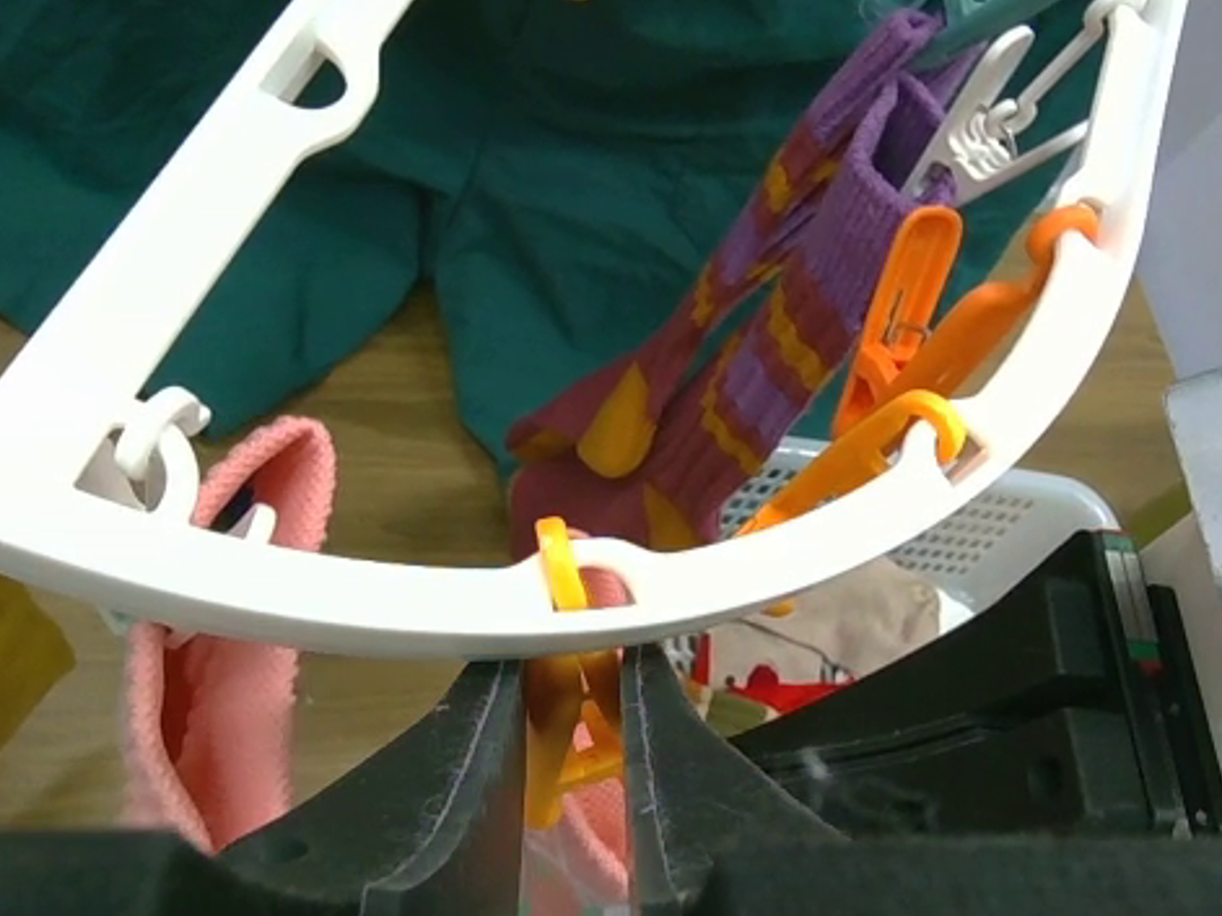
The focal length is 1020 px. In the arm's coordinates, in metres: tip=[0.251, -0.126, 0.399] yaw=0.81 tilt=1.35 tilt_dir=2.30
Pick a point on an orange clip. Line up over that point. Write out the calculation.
Orange clip: at (559, 740)
Where the gripper would land: (578, 659)
Offset right in the picture ~ -0.002 m
Offset up in the picture ~ -0.013 m
Picture right, in the arm's axes = (cos(yaw), sin(yaw)) = (cos(0.81), sin(0.81)) = (0.689, 0.724)
Picture up, in the arm's axes = (-sin(yaw), cos(yaw)) = (-0.724, 0.689)
Move = offset right * picture right + offset up * picture up = -0.002 * (0.689, 0.724) + (-0.013) * (-0.724, 0.689) = (0.008, -0.010) m
Target = tip + move = (0.251, -0.126) + (0.008, -0.010) = (0.259, -0.136) m
Distance to move = sqrt(0.008**2 + (-0.010)**2) = 0.013 m
Lined up before moving (within 0.02 m)? 0.013 < 0.02, so yes
